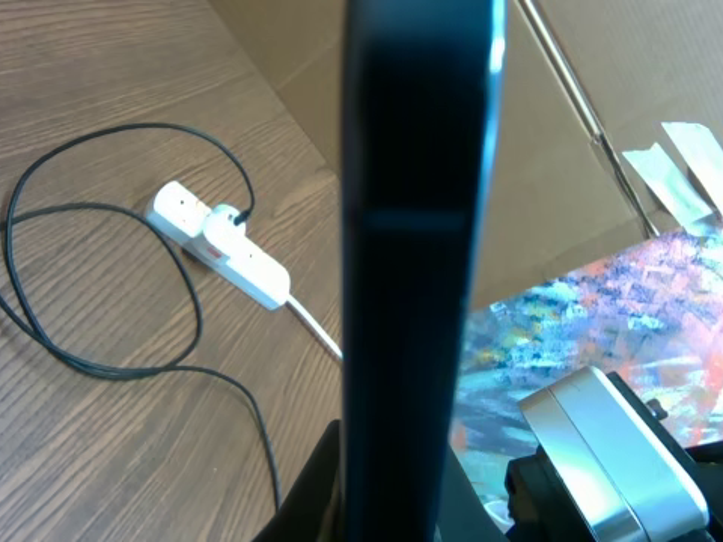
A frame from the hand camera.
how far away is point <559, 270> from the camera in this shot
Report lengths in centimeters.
93.8
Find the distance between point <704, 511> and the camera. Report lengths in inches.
3.9
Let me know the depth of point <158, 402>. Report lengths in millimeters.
476
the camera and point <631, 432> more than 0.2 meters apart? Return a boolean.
false
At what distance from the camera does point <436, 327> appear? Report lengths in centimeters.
4.8
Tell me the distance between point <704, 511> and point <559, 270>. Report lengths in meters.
0.896
